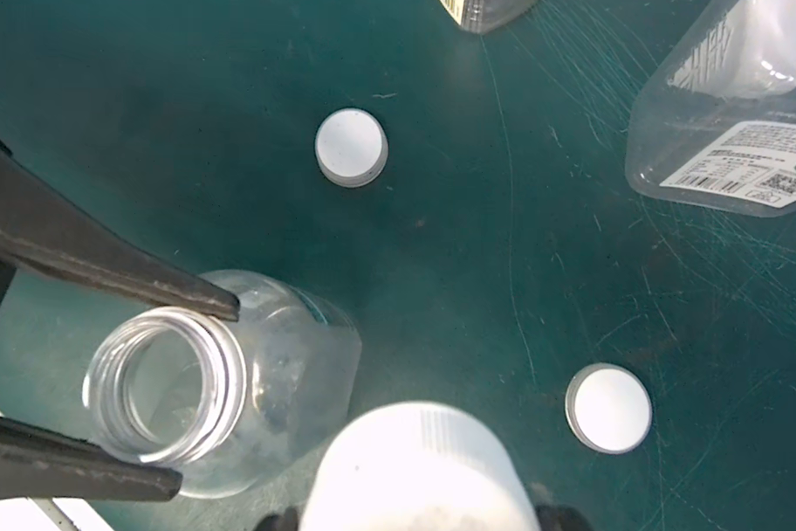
Input: Any idea how wide the round white plastic cap at (347, 137) is (cm)? Answer in a sentence.
Output: My estimate is 4.0 centimeters.
Input: The round white plastic cap at (347, 137) and the large white cap at (417, 527): which one is nearer to the camera? Answer in a sentence.
Output: It's the large white cap.
